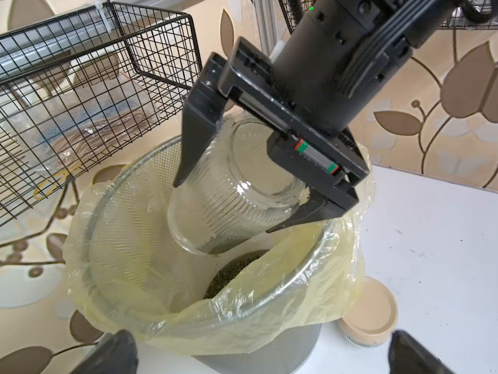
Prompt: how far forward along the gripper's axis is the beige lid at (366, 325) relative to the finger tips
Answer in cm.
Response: 16.8cm.

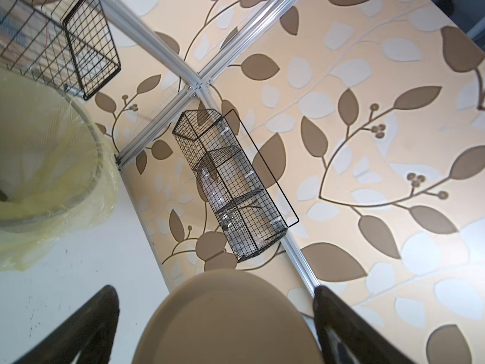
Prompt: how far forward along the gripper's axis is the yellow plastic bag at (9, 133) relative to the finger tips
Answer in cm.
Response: 27.4cm.

